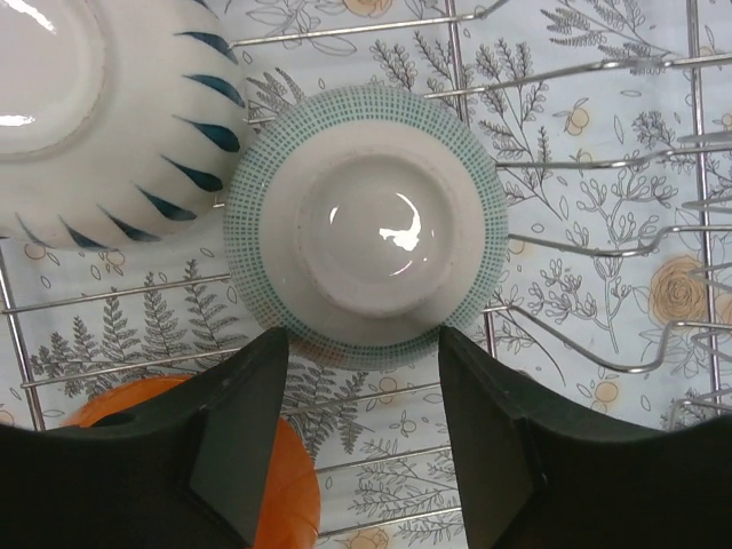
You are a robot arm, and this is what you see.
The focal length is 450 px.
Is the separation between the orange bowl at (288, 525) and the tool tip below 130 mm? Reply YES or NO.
YES

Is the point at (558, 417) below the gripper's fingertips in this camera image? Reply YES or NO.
YES

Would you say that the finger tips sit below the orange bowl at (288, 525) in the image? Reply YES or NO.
NO

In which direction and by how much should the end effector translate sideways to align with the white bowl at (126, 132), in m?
Left 0.067 m

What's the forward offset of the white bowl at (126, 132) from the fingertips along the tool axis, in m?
0.032 m

